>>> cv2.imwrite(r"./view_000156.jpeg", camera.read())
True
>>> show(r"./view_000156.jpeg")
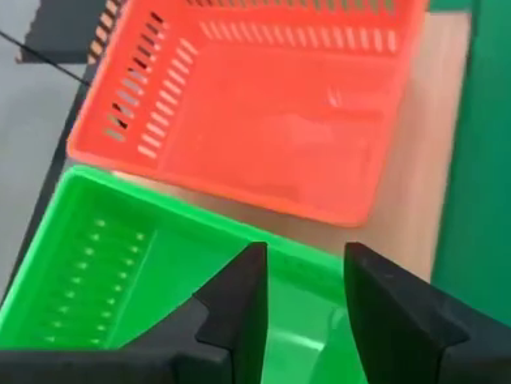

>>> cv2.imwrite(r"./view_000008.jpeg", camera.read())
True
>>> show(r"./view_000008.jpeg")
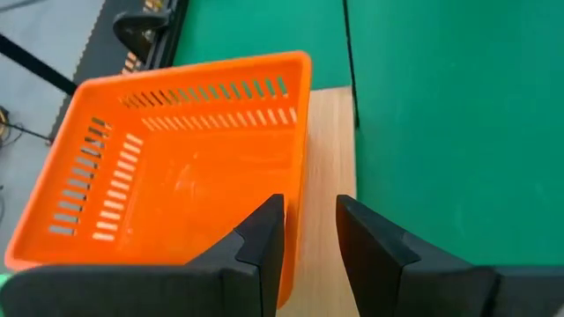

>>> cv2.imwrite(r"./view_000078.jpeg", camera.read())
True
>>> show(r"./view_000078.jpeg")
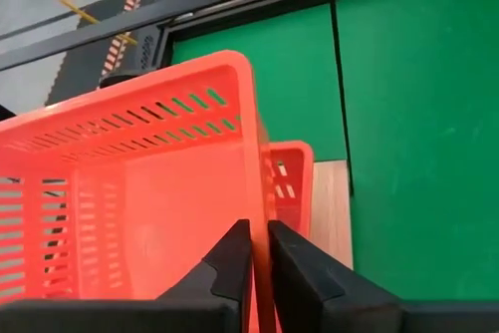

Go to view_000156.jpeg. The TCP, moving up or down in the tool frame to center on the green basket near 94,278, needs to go 0.054 meters down.
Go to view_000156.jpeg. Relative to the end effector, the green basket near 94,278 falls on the left.
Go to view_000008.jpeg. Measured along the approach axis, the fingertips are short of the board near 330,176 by 0.055 meters.
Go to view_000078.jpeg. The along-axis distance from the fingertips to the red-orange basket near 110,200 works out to 0.090 meters.
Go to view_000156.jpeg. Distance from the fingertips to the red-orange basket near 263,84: 0.153 meters.
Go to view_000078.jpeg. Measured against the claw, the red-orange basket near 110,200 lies left.
